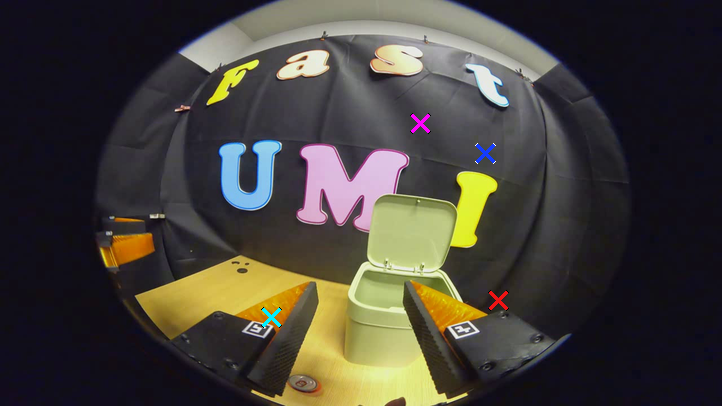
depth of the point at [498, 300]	20.7 in
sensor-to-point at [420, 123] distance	19.6 in
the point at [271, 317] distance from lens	3.1 in
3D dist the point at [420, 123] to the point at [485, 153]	9.8 in
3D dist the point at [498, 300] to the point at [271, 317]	35.4 in
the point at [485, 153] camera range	18.7 in
